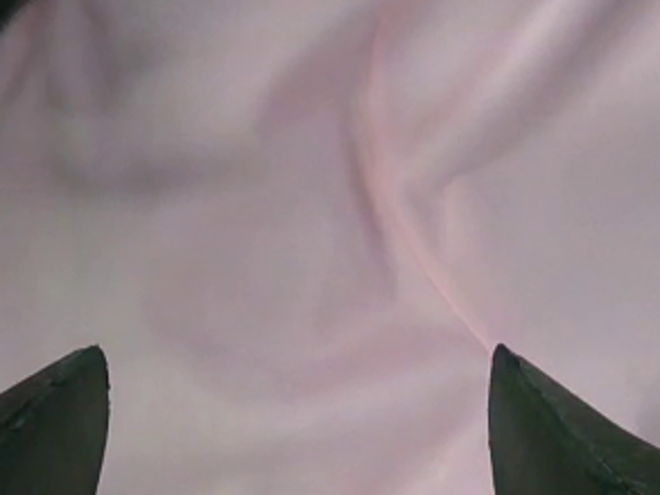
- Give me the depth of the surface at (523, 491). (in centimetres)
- Roughly 11.9 centimetres from the viewpoint.
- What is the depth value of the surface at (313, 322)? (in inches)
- About 10.4 inches.
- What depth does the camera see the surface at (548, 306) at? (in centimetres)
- Its depth is about 25.8 centimetres.
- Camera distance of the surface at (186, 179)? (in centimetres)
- Roughly 26.0 centimetres.
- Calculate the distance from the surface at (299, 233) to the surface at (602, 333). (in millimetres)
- Around 91 millimetres, point to point.
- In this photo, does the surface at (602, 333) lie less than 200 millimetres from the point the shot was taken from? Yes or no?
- no
